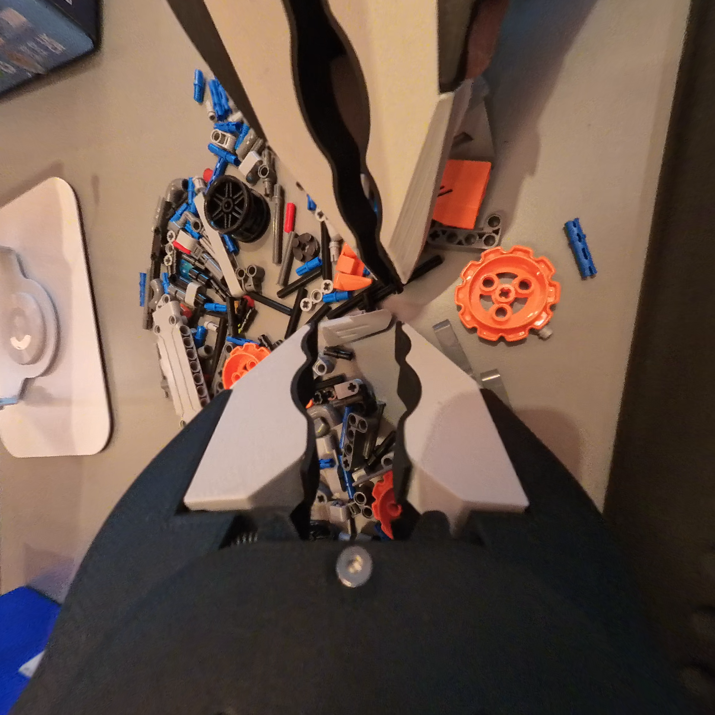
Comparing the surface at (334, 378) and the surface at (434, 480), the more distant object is the surface at (334, 378).
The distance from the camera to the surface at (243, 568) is 4.9cm.
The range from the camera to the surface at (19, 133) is 26.2cm.
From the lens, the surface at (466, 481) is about 6.6cm away.
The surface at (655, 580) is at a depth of 11.0cm.
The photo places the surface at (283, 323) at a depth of 17.9cm.
